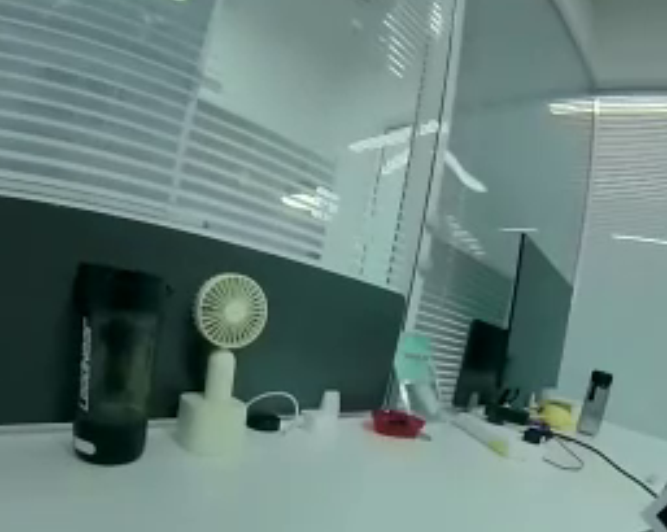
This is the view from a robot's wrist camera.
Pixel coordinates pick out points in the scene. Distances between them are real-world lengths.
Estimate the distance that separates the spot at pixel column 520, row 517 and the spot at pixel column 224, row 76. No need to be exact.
They're about 72 cm apart.
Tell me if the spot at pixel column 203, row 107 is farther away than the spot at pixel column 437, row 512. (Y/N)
Y.
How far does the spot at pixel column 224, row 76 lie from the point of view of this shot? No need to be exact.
It's 60 cm away.
